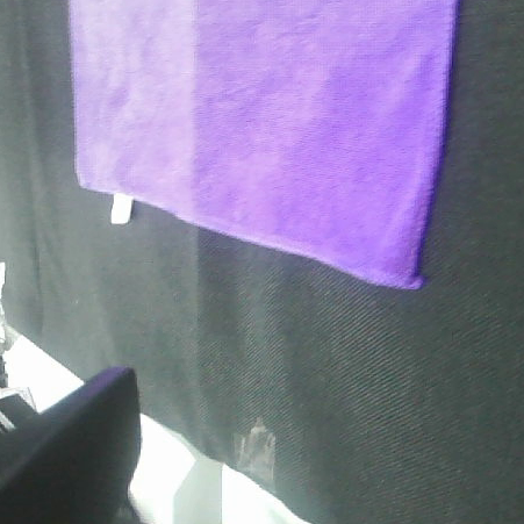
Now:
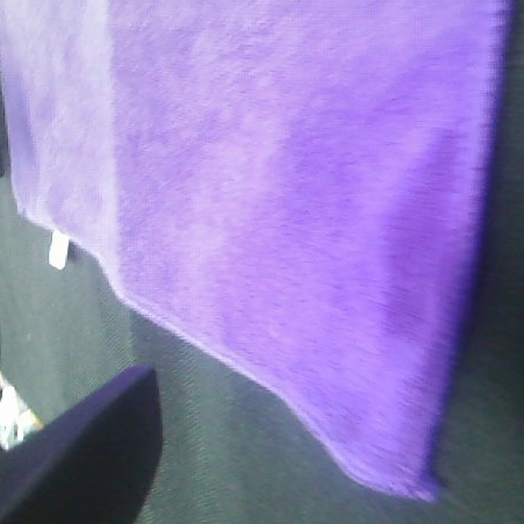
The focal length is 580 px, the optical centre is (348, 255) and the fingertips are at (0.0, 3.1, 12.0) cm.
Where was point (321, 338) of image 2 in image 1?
[347, 208]
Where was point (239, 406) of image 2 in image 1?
[284, 281]
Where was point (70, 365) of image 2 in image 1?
[123, 312]
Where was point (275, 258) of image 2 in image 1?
[316, 162]
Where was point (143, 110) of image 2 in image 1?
[218, 79]
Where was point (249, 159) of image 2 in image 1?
[299, 99]
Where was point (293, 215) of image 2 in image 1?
[329, 130]
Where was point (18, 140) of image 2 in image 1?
[85, 128]
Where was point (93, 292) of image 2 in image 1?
[153, 238]
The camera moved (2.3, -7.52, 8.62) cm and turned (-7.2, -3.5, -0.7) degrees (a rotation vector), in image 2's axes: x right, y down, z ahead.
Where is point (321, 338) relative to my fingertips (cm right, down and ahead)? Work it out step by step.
In image 1: (347, 208)
Lens distortion: small
Corrected for the turn = (347, 208) rotated by (7.2, 3.5, 0.7) degrees = (384, 134)
Disparity in y = 134 - 338 = -204 px
Pixels from centre = 134 - 255 = -121 px
Depth = (focal length * move down - pixels from centre * move ahead) / disparity = (580 * (-7.52) - (-121) * 8.62) / (-204) = (-4361.6 - (-1043.02)) / (-204) = -3318.58 / (-204) = 16.3 cm
Right of the camera = (x - centre x) * depth / focal length = (321 - 348) * 16.3 / 580 = -0.8 cm
Down from the camera = (y - centre y) * depth / focal length = (338 - 255) * 16.3 / 580 = 2.3 cm
From the fingertips = (right, down, depth) - fingertips = (-0.8, 2.3, 16.3) - (0.0, 3.1, 12.0) = (-0.8, -0.8, 4.3) cm
Between the fingers? no
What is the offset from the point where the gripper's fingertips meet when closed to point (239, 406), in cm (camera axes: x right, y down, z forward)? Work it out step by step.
In image 1: (284, 281)
Lens distortion: small
Corrected for the turn = (284, 281) rotated by (7.2, 3.5, 0.7) degrees = (320, 207)
Disparity in y = 207 - 406 = -199 px
Pixels from centre = 207 - 255 = -48 px
Depth = (focal length * move down - pixels from centre * move ahead) / disparity = (580 * (-7.52) - (-48) * 8.62) / (-199) = (-4361.6 - (-413.76)) / (-199) = -3947.84 / (-199) = 19.8 cm
Right of the camera = (x - centre x) * depth / focal length = (239 - 348) * 19.8 / 580 = -3.7 cm
Down from the camera = (y - centre y) * depth / focal length = (406 - 255) * 19.8 / 580 = 5.2 cm
From the fingertips = (right, down, depth) - fingertips = (-3.7, 5.2, 19.8) - (0.0, 3.1, 12.0) = (-3.7, 2.1, 7.8) cm
Between the fingers? no
